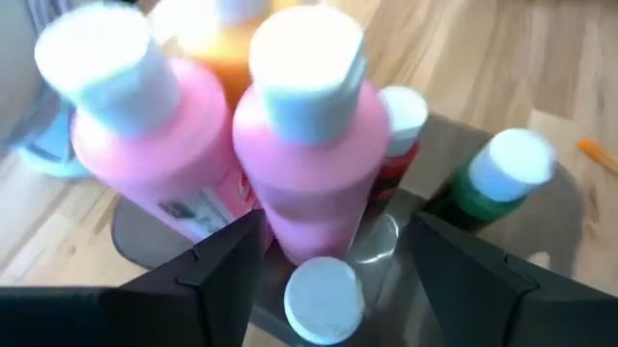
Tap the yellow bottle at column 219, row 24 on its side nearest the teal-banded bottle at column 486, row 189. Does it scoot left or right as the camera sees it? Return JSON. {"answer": "left"}
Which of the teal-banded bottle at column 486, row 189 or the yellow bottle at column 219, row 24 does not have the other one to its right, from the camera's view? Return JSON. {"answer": "the teal-banded bottle"}
